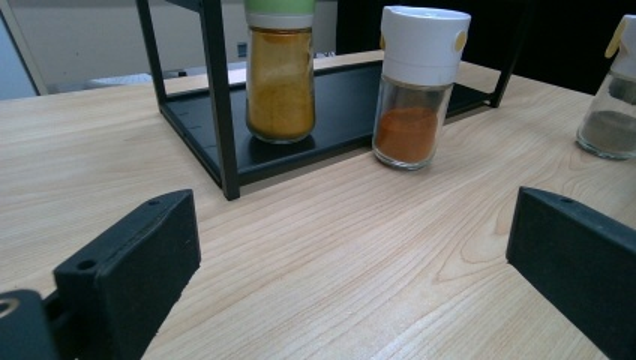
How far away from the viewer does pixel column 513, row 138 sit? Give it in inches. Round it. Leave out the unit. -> 15
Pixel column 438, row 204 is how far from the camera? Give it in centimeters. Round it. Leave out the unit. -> 27
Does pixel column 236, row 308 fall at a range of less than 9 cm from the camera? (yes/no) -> No.
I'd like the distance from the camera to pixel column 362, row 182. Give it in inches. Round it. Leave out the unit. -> 12
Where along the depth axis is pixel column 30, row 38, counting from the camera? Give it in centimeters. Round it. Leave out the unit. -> 122
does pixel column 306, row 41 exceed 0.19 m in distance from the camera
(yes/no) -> Yes.
